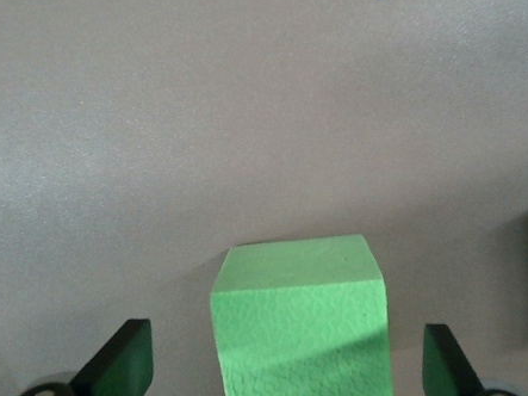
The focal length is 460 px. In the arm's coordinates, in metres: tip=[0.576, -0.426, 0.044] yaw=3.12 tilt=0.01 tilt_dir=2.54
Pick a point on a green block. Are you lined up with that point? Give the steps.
Green block: pixel (298, 307)
Where the gripper would land: (288, 346)
Gap right in the picture ≈ 0.005 m
Gap up in the picture ≈ 0.019 m
Picture right, in the arm's axes = (cos(yaw), sin(yaw)) = (cos(3.12), sin(3.12)) = (-1.000, 0.022)
Picture up, in the arm's axes = (-sin(yaw), cos(yaw)) = (-0.022, -1.000)
Move = gap right × picture right + gap up × picture up = 0.005 × (-1.000, 0.022) + 0.019 × (-0.022, -1.000) = (-0.005, -0.019) m
Goal = tip + move = (0.576, -0.426) + (-0.005, -0.019) = (0.571, -0.445) m
Length of the move = √((-0.005)² + (-0.019)²) = 0.01965 m
Lined up (within 0.02 m)? 0.01965 < 0.02, so yes
